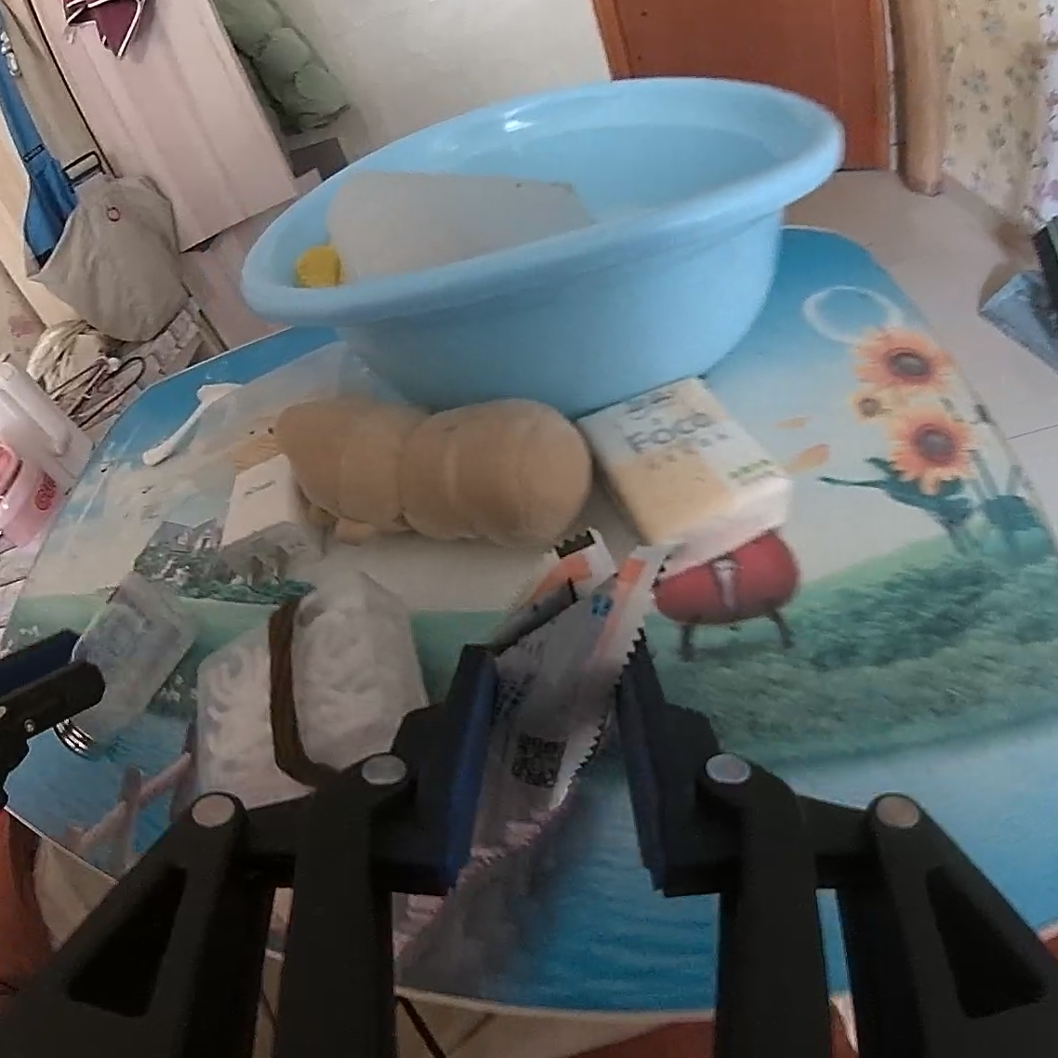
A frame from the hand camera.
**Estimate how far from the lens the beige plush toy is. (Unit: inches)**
6.0 inches

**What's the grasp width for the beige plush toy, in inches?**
1.5 inches

